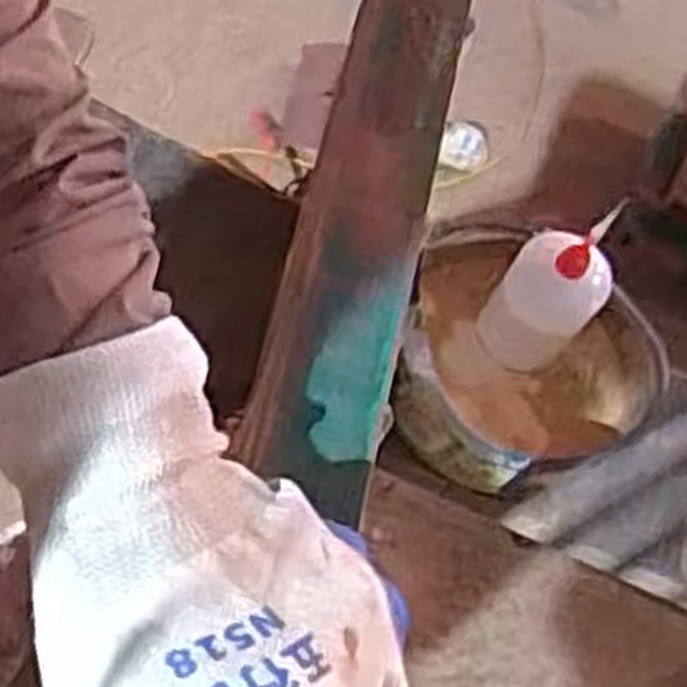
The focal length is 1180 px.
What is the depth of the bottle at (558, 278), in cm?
67.9
